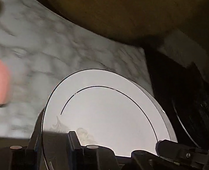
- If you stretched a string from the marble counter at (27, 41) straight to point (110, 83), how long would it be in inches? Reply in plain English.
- Close to 7.5 in.
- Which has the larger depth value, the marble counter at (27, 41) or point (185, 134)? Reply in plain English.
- That would be point (185, 134).
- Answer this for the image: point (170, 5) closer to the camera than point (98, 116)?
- No
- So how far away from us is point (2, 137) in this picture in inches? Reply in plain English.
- 9.0 in, roughly.
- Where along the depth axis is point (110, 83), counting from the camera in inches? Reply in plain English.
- That's 8.7 in.
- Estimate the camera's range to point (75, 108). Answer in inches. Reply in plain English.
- 7.4 in, roughly.
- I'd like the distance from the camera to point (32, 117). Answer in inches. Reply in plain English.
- 10.6 in from the camera.
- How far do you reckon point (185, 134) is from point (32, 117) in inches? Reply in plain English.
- About 12.9 in apart.
